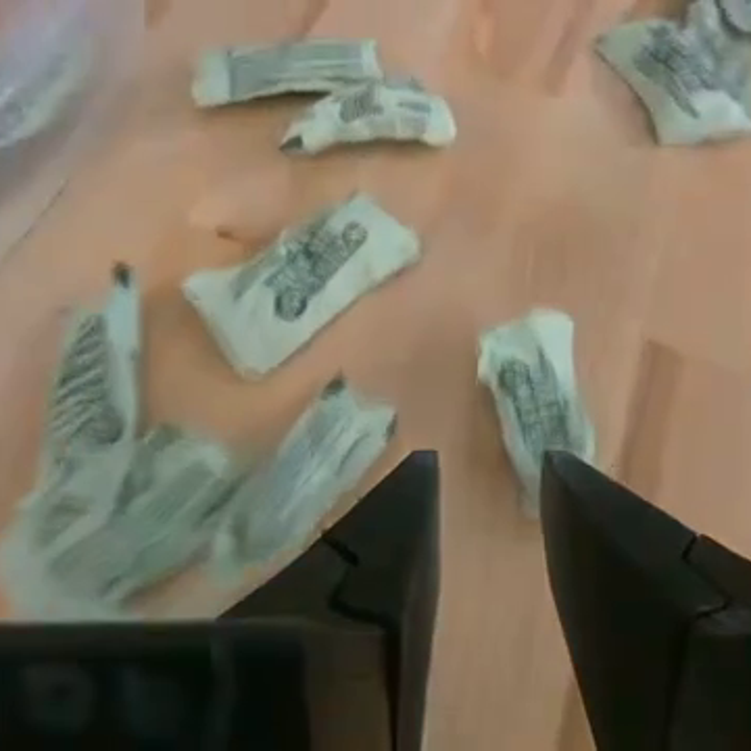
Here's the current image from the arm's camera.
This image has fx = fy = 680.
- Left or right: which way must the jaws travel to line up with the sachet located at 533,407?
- In the photo, the sachet located at 533,407 is found to the right of the gripper.
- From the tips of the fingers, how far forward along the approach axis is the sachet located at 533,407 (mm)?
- The forward offset of the sachet located at 533,407 from the gripper's fingertips along the tool axis is 54 mm.
